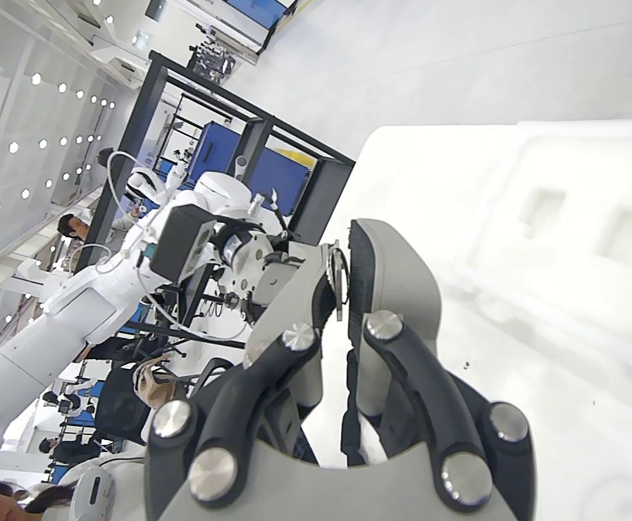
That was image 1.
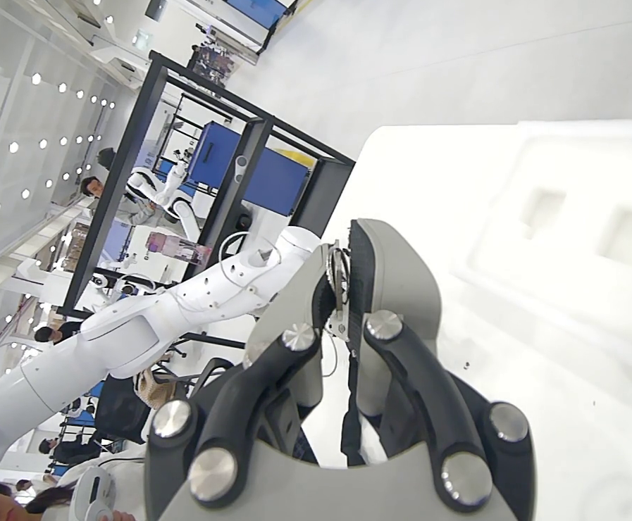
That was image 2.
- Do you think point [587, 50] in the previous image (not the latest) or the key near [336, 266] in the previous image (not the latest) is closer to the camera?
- the key near [336, 266] in the previous image (not the latest)
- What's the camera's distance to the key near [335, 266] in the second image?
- 0.12 metres
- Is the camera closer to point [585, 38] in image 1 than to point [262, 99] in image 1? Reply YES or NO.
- YES
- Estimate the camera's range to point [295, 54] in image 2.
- 3.67 metres
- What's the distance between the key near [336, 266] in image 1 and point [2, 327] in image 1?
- 6.99 metres
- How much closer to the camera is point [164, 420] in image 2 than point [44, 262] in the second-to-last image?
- 5.20 metres
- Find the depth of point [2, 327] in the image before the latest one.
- 5.24 metres
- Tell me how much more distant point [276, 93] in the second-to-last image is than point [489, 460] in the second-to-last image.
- 3.68 metres
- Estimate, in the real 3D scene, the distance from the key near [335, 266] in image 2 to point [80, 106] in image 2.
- 6.77 metres
